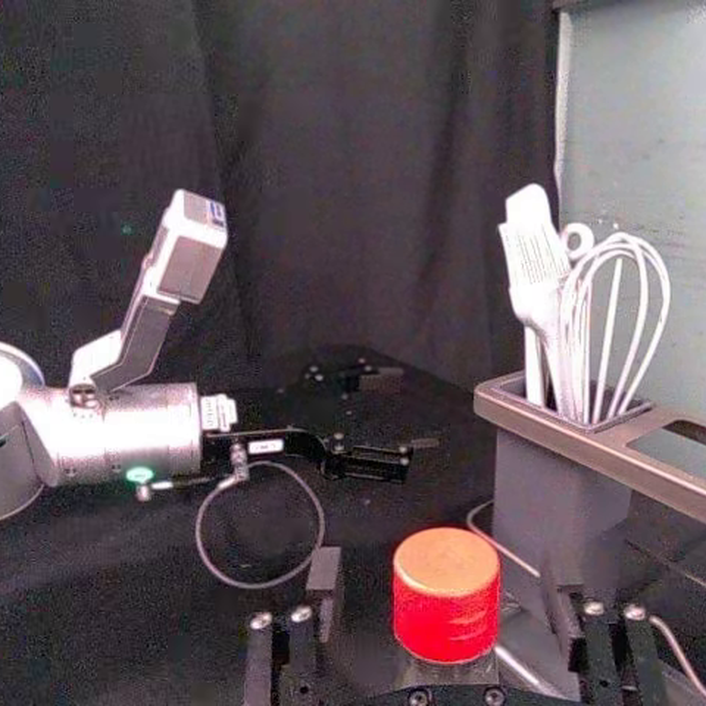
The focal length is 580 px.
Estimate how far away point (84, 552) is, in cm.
42.2
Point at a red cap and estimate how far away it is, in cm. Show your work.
Location: (446, 593)
Edge pixels: (446, 527), (446, 665)
Size in pixels = 665 − 527 = 138 px
True size ≈ 3.6 cm
Depth = focal length × true size / size in pixels = 580 × 3.6 / 138 = 15.1 cm
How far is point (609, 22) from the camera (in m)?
0.780
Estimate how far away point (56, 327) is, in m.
0.682
